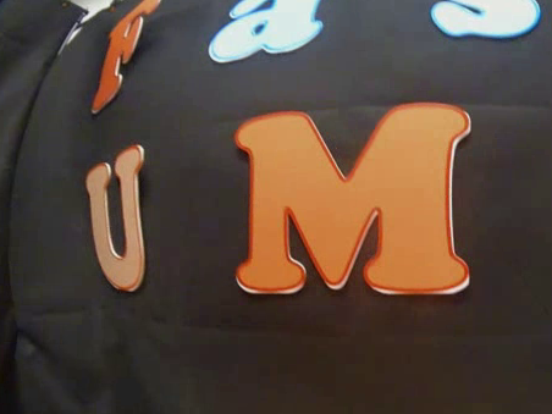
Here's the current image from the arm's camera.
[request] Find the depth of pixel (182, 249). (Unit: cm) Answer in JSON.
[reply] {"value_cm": 64.8}
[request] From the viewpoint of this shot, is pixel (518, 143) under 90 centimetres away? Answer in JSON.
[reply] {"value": true}
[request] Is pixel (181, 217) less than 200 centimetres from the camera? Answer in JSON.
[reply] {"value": true}
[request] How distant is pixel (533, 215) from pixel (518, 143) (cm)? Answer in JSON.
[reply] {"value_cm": 12.2}
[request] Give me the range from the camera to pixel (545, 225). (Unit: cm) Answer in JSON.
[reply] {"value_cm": 44.1}
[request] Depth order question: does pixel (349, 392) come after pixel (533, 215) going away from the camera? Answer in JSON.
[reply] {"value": true}
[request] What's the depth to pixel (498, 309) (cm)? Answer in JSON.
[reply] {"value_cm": 45.7}
